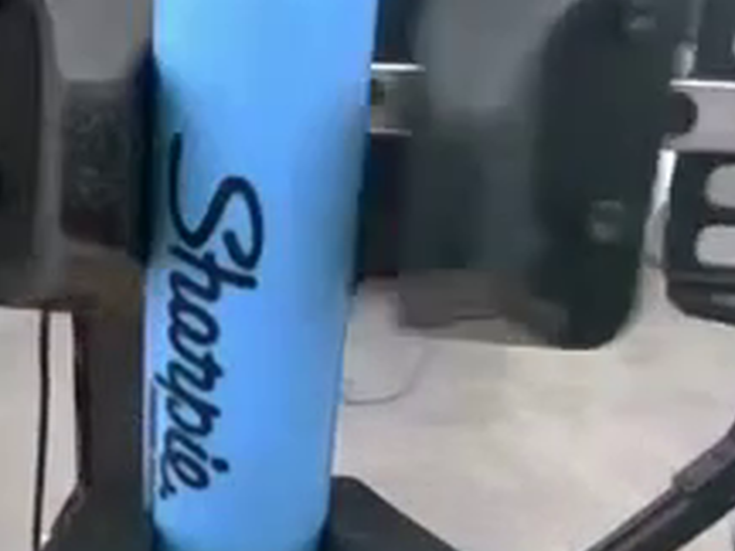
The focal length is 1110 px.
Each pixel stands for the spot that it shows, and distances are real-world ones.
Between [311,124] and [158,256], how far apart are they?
0.016m

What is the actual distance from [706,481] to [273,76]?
57.8 cm

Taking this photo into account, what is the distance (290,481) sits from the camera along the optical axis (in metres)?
0.089

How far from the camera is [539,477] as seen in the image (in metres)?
2.977

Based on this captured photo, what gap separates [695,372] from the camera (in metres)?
3.862

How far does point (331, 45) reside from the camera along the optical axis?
81 mm

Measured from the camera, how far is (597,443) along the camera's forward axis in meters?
3.229

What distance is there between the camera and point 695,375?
12.545 feet

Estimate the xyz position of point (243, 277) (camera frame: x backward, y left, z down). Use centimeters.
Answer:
(-8.3, 1.0, 0.0)

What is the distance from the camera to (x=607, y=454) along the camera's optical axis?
316.3 cm

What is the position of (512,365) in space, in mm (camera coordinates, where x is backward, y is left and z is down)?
(-3750, -445, 299)

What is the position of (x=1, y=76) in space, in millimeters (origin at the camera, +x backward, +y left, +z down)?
(-127, 44, -24)

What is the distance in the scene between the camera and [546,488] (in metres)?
2.939

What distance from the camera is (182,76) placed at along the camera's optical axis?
0.082m
